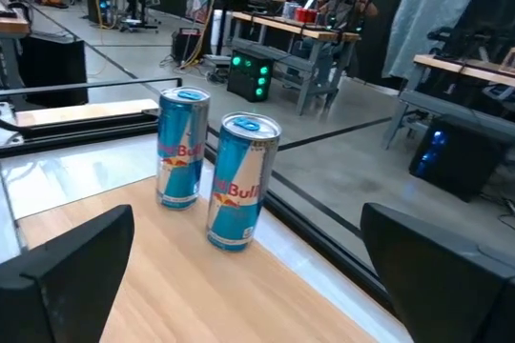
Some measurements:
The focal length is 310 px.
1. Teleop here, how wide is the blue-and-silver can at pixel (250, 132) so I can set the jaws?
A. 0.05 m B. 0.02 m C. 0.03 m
A.
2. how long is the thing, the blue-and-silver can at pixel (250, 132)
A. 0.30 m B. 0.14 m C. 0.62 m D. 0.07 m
B.
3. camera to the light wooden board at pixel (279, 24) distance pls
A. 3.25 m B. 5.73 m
A.
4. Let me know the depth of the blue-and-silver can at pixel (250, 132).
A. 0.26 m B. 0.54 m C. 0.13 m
A.
